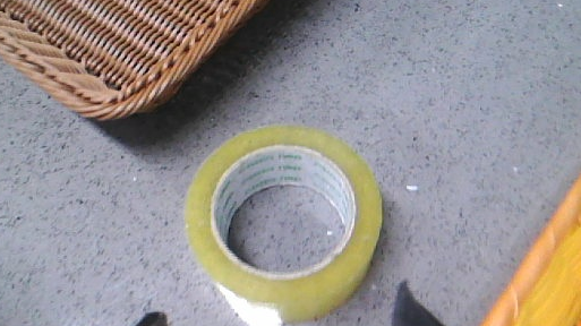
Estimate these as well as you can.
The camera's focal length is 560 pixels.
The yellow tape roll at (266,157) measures 10.9 cm across.
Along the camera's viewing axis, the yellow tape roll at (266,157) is 33.6 cm out.
